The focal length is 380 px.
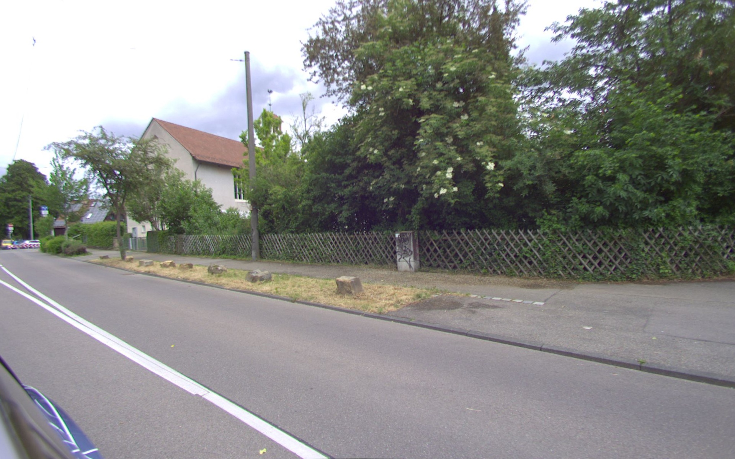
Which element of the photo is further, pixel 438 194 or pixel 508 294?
pixel 438 194

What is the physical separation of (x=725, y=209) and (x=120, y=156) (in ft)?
78.1

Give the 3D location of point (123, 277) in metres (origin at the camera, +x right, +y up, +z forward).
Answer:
(-9.13, -1.85, 14.63)

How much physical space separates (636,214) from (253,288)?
9.19 metres

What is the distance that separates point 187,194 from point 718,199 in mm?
24758

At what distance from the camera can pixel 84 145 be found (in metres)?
19.4

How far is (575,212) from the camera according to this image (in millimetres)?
9048

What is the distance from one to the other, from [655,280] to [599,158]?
2.89 m

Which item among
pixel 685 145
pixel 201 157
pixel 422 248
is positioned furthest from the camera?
pixel 201 157

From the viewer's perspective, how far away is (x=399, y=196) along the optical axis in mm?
12424

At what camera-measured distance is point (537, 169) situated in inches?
373

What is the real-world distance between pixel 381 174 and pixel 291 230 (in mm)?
5630

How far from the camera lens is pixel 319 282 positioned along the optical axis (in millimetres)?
9870

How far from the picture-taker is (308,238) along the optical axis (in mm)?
14848

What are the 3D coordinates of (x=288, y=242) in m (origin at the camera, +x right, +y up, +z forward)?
(-3.04, -0.57, 15.71)

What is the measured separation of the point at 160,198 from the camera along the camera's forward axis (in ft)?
86.5

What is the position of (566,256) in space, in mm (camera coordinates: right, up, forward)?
(4837, -643, 9036)

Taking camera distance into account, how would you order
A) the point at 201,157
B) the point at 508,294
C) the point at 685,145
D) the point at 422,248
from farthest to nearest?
the point at 201,157 > the point at 422,248 > the point at 685,145 > the point at 508,294

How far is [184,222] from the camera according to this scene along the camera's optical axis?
79.2 ft

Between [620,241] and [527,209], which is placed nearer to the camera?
[620,241]

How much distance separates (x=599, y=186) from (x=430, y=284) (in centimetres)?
432

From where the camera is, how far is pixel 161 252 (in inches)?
1003
